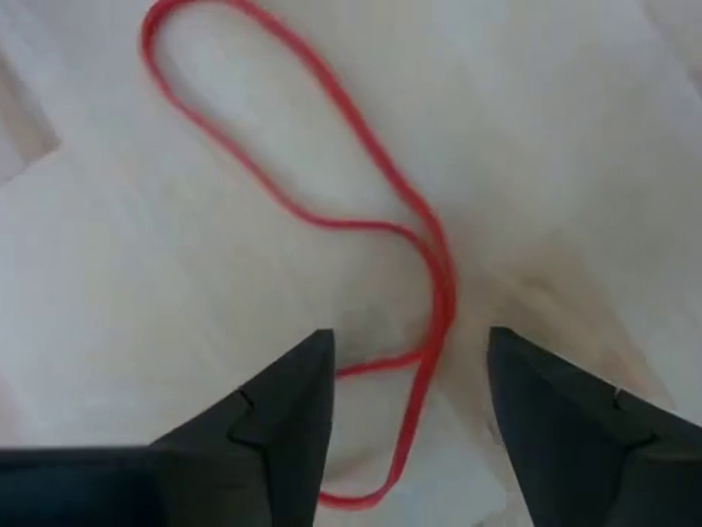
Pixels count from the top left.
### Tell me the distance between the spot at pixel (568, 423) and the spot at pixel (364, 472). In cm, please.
Close to 6.6 cm.

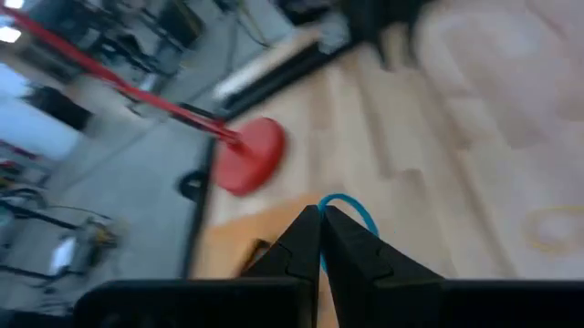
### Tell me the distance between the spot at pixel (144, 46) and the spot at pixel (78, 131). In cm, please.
Close to 231.7 cm.

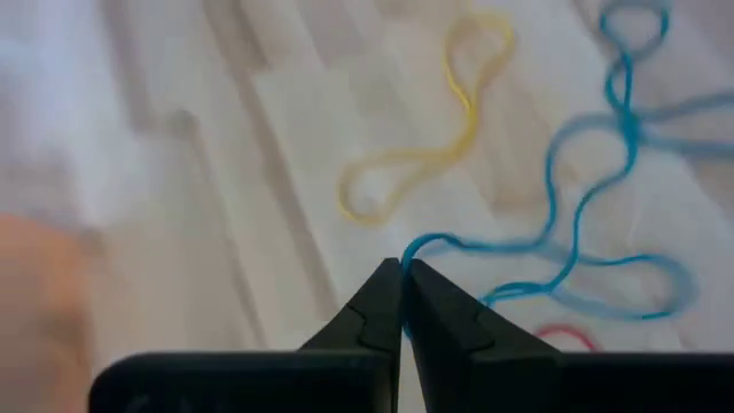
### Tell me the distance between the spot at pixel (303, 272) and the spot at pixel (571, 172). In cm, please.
Close to 14.4 cm.

